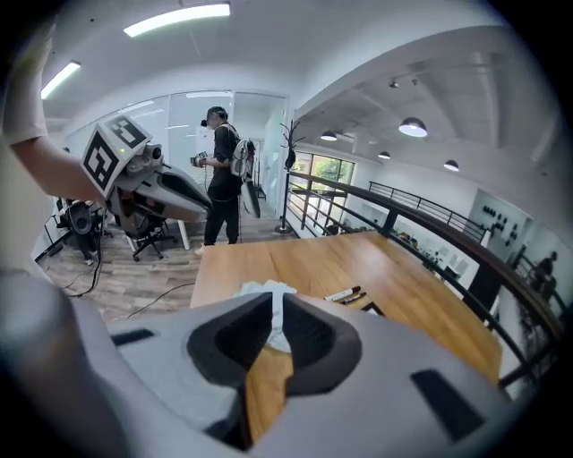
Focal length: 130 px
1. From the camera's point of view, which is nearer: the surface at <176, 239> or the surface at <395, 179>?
surface at <176, 239>
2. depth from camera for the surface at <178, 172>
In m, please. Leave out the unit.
0.18
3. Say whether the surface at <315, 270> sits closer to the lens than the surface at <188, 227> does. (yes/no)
Yes
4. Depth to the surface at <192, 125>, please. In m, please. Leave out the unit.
1.71
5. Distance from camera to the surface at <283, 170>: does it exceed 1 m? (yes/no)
Yes
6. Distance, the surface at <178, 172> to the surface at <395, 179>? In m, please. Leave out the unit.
7.68
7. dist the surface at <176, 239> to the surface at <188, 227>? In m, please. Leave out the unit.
0.41
